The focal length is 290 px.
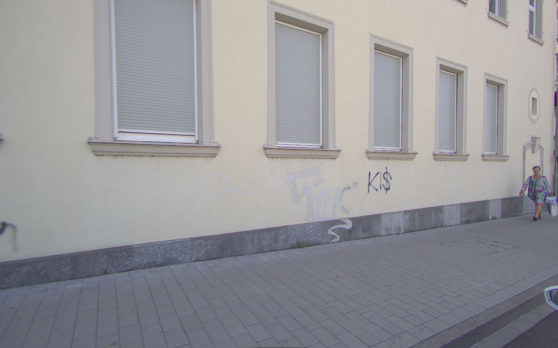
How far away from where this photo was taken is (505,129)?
30.5 ft

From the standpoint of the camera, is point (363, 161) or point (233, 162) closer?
point (233, 162)

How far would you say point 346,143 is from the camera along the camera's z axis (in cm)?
565

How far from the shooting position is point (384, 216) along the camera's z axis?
625 cm

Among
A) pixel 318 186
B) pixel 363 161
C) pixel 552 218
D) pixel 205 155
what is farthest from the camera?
pixel 552 218

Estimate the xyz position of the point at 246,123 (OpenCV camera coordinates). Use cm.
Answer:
(-55, -80, 452)

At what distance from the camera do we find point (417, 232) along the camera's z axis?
21.4ft

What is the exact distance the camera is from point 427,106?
7.00 meters

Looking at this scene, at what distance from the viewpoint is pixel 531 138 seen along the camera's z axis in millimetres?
10084

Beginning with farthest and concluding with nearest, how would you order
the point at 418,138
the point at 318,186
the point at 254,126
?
1. the point at 418,138
2. the point at 318,186
3. the point at 254,126

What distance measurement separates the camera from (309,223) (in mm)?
5258

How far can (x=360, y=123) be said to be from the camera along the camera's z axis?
19.2ft

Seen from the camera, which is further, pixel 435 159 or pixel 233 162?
pixel 435 159

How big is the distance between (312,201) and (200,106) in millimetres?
2485

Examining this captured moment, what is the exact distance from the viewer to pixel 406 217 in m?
6.68

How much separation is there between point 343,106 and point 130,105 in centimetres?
371

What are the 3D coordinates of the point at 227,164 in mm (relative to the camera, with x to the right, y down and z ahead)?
(-821, -166, 4385)

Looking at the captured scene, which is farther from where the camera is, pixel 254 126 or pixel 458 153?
pixel 458 153

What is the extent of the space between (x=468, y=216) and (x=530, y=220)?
1.80 meters

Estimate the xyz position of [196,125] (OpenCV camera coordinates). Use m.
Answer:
(-1.24, -0.71, 4.21)

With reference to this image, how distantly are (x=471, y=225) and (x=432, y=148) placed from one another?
223 cm

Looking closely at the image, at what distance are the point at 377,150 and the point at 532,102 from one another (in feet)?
27.5

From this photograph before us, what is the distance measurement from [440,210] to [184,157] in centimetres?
651
